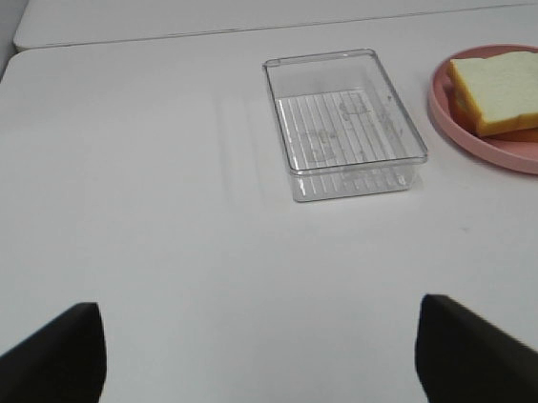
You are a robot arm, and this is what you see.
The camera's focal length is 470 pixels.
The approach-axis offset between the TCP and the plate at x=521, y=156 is fourteen inches.
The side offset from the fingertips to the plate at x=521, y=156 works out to ten inches right.
